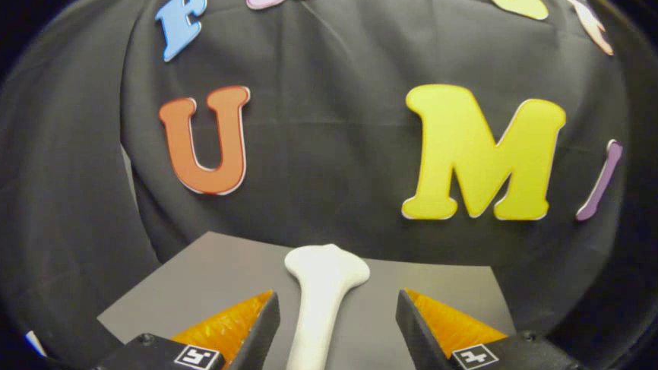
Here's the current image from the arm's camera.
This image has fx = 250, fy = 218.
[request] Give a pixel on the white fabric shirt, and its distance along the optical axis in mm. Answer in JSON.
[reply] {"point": null, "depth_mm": null}
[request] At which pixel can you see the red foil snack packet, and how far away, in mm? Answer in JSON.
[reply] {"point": null, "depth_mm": null}
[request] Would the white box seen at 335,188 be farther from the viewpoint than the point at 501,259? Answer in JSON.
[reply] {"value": null}
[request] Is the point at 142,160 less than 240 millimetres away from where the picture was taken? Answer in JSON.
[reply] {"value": false}
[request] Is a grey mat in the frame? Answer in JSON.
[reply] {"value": true}
